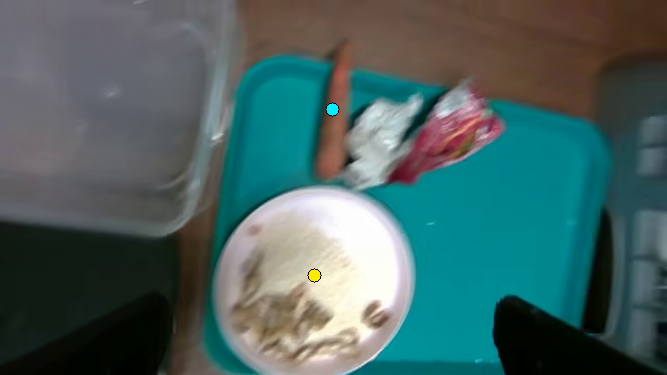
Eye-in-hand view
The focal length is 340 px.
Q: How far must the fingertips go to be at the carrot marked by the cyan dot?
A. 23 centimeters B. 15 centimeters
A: A.
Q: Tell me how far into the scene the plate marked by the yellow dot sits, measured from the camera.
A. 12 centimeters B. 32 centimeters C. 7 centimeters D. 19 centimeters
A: B.
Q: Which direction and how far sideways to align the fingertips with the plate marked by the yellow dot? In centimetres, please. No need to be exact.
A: 2 centimeters left
